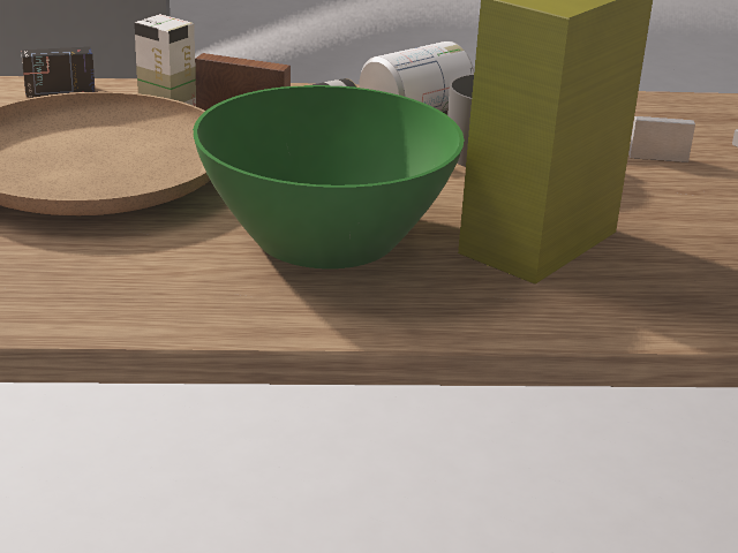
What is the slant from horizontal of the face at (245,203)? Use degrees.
65

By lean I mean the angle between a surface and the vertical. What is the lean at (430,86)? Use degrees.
14

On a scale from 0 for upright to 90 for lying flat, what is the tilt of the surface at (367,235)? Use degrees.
30

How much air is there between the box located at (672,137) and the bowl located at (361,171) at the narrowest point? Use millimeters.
262

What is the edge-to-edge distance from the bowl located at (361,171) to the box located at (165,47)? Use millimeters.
187

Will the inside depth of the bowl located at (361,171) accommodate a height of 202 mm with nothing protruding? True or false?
False.

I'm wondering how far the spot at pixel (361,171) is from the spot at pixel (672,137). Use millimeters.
342

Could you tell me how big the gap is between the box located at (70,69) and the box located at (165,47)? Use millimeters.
79

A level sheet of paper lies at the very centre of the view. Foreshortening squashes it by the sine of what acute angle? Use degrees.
29

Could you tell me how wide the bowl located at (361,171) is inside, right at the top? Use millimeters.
219

